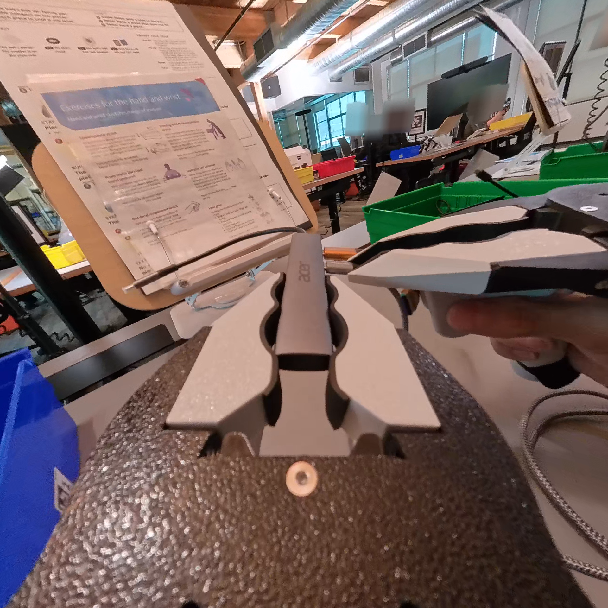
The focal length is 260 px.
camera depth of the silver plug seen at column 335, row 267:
0.148 meters.
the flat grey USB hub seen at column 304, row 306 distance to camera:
0.110 meters.
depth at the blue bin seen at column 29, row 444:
0.175 meters.
